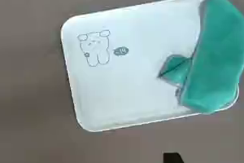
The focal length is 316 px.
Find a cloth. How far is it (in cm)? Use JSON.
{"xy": [215, 53], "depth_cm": 56.0}
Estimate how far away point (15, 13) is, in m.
0.577
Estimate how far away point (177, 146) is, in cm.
60.9
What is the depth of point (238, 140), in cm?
60.7
